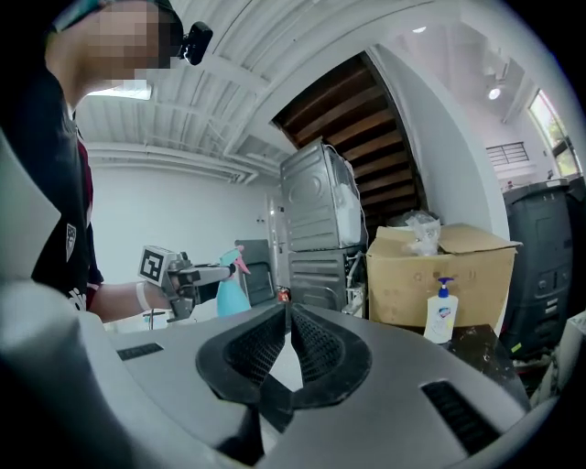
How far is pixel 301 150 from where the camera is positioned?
103.6cm

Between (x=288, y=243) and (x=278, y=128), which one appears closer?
(x=288, y=243)

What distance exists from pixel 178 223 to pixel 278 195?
6.699 feet

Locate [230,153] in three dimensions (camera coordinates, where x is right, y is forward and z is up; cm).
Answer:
(-87.9, 172.4, 117.3)

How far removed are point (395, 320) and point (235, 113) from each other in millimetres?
2323

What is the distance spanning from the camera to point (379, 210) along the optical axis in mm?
2072

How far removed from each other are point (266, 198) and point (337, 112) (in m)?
2.07

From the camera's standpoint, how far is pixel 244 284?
2050mm

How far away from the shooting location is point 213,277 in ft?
0.80

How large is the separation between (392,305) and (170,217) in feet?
8.40

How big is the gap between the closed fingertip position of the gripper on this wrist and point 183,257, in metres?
0.28

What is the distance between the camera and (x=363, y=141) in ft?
4.61

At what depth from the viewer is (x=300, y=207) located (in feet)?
3.48

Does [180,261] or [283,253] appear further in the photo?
[283,253]

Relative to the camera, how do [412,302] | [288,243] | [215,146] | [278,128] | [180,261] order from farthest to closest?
[215,146] → [278,128] → [288,243] → [412,302] → [180,261]

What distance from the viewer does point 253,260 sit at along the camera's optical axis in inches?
88.51

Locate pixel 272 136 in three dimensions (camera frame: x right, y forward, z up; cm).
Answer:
(-24.5, 155.5, 128.0)

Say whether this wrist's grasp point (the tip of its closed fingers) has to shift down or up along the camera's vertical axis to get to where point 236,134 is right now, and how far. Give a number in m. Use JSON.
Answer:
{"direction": "up", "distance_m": 1.264}

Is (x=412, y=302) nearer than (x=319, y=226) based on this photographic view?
Yes

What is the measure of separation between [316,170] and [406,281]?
879 millimetres

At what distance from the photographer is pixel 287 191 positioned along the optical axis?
1151 millimetres

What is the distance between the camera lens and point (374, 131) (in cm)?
121.8

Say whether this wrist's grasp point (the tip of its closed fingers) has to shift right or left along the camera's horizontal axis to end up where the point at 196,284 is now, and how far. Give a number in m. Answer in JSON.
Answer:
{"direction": "left", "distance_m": 0.176}

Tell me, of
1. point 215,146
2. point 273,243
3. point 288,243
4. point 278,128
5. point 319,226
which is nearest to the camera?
point 319,226

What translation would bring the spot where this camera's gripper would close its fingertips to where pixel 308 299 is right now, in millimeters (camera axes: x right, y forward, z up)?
(138, 909, -450)

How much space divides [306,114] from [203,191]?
191.7 cm

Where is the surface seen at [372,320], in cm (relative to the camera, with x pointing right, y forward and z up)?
(34.4, 48.2, -36.4)
